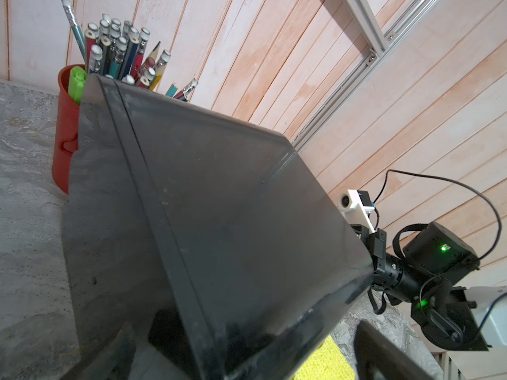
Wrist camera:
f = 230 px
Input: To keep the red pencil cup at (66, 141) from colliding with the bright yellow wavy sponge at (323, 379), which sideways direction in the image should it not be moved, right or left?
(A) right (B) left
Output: (A)
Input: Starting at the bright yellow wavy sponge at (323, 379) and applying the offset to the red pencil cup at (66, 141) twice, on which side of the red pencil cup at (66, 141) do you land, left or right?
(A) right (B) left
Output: (B)
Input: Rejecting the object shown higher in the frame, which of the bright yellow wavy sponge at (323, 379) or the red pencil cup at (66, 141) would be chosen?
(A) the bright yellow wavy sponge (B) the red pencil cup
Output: (A)
